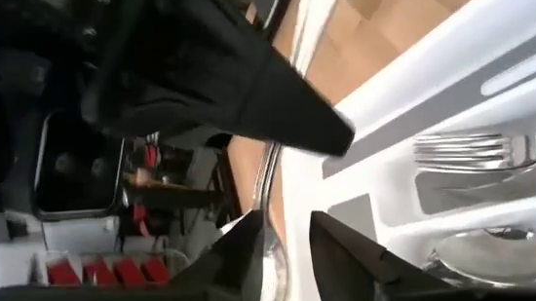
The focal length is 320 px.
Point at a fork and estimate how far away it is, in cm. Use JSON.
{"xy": [460, 153], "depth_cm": 20.1}
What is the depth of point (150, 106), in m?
0.10
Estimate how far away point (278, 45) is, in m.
0.54
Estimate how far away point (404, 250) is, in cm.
22.7
